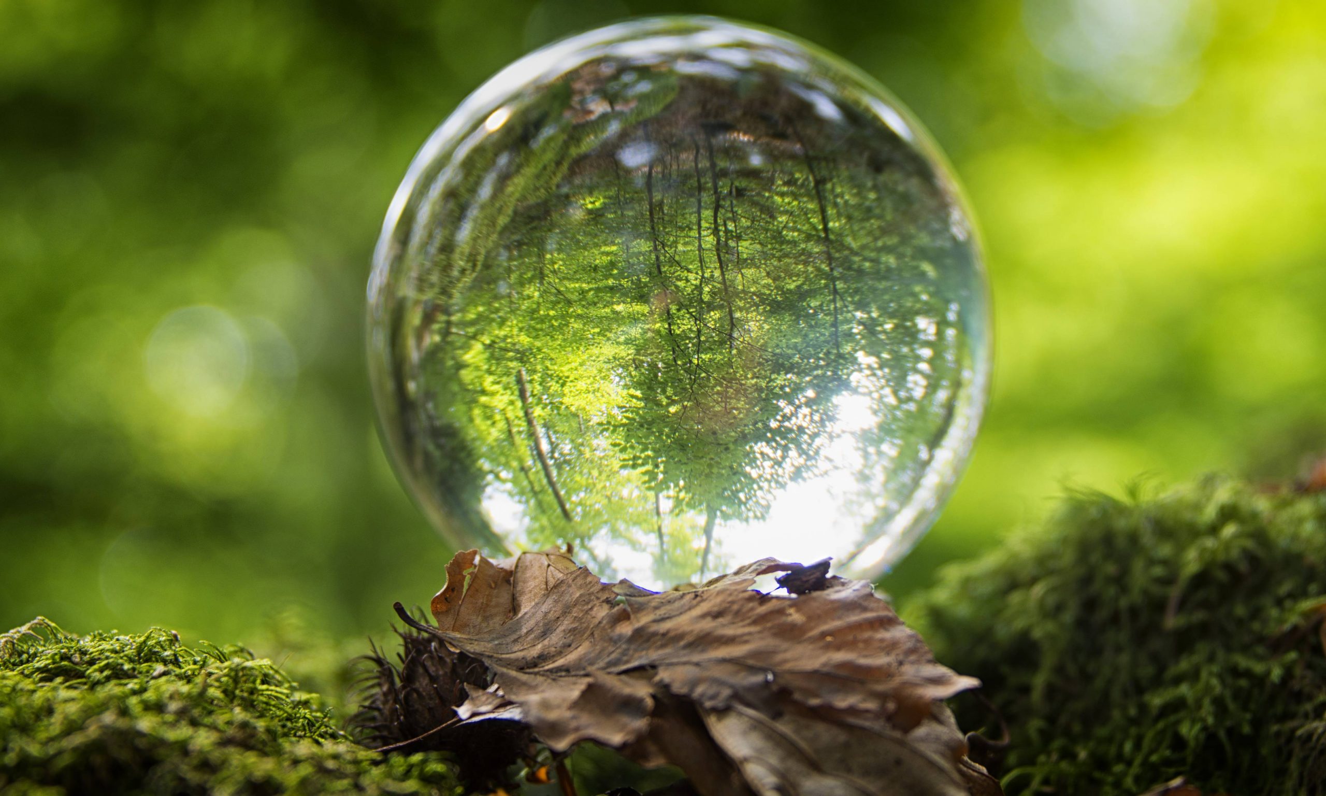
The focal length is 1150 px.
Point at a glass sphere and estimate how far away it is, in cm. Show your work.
Pixel: (682, 309)
Opposite edges: (369, 288), (984, 325)
Size in the image = sqrt((984 - 369)^2 + (325 - 288)^2) = 616 px
Real size: about 8.0 cm
Distance = focal length * real size / size in the image = 1150 * 8.0 / 616 = 14.9 cm
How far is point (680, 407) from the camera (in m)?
0.141
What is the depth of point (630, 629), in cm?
11.7
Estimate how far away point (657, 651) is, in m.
0.114
